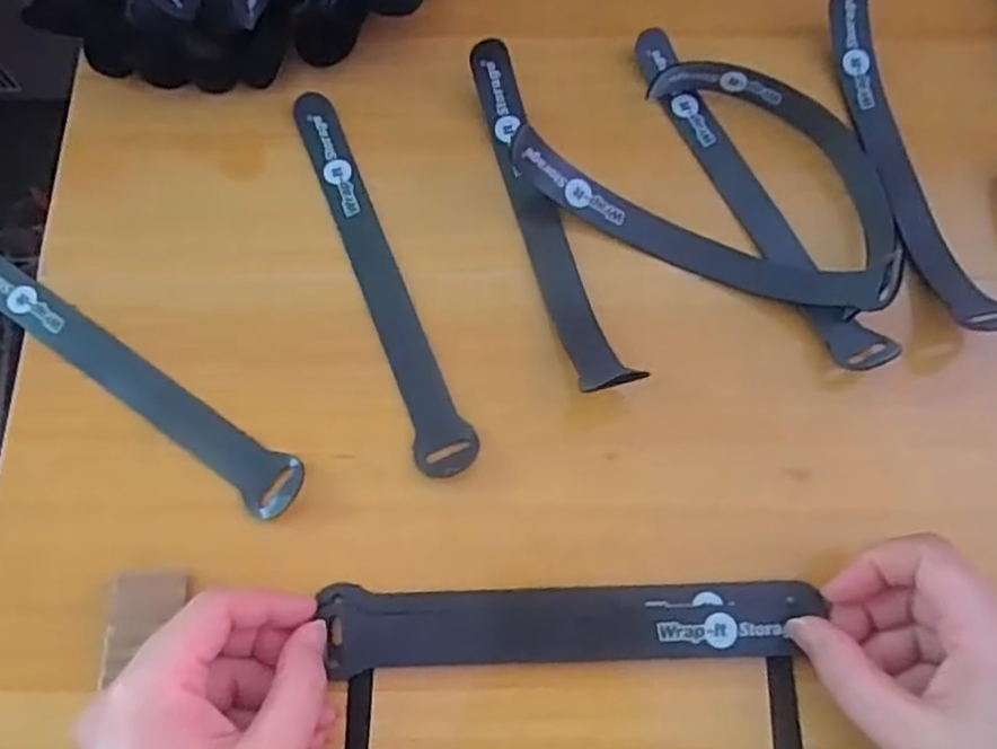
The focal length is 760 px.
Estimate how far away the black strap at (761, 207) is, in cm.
36.5
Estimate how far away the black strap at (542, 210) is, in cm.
35.3
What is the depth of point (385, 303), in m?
0.35
